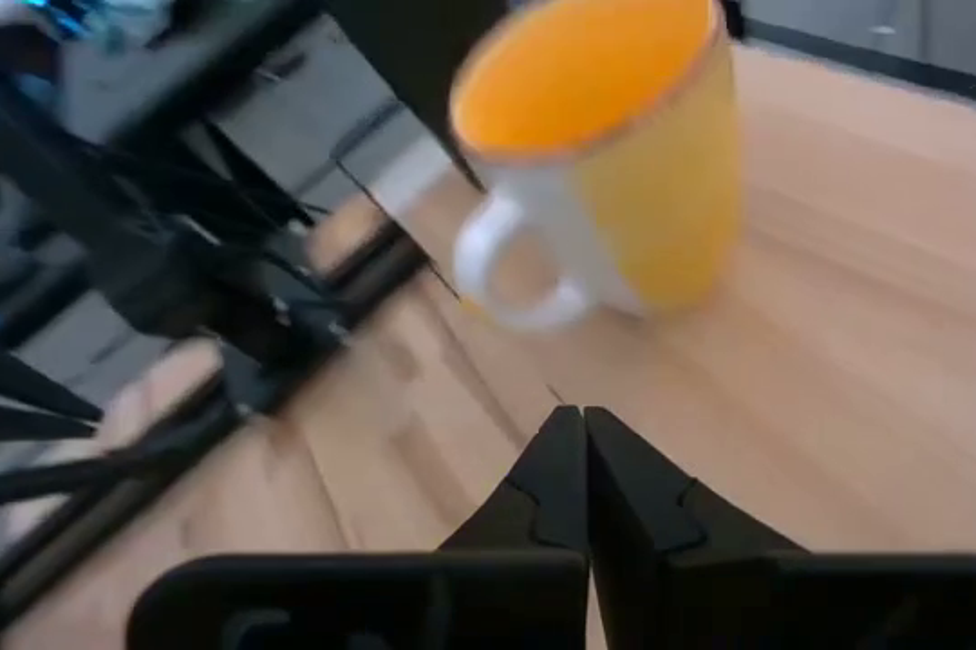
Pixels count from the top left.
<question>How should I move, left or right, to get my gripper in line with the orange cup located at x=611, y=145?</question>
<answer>Looks like right.</answer>
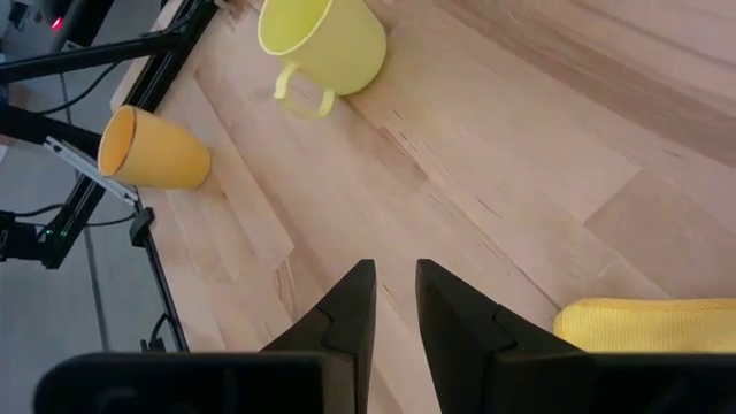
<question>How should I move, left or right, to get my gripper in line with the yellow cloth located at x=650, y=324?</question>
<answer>Looks like right.</answer>
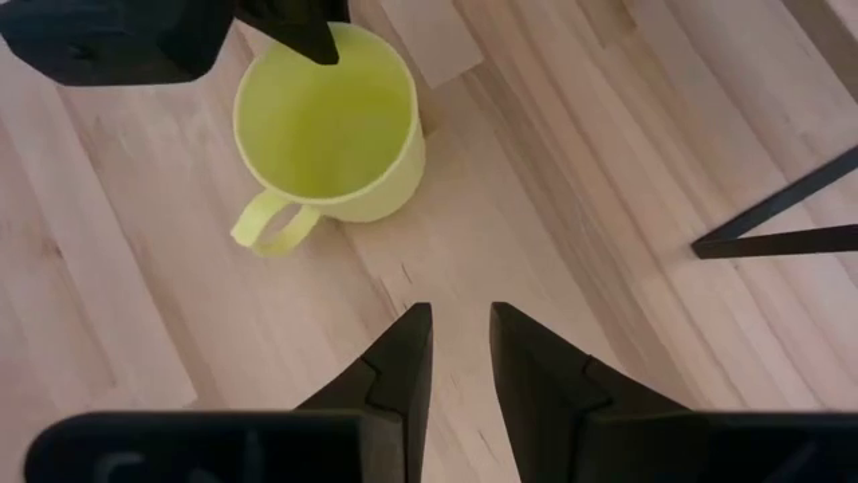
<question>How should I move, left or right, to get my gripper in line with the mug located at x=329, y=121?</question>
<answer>Looks like left.</answer>
